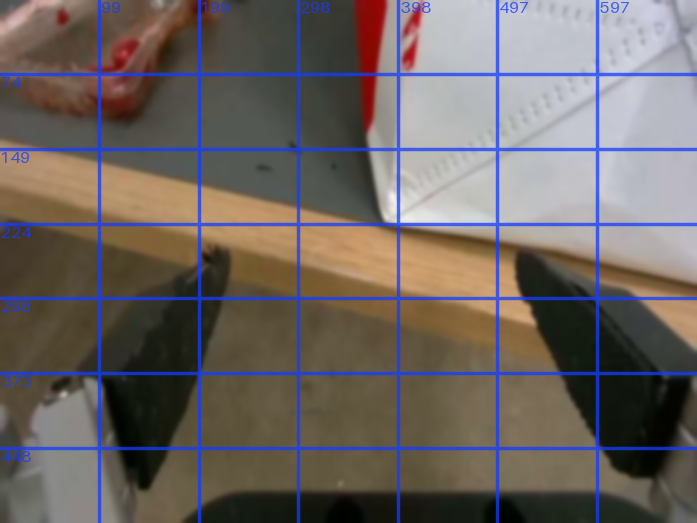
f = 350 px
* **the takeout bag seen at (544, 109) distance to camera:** 151mm.
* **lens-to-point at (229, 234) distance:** 197mm.
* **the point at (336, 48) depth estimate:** 335mm.
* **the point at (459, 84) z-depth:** 156mm.
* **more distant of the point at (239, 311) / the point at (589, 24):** The point at (239, 311).
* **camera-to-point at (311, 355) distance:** 1035mm.
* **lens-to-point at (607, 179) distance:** 158mm.
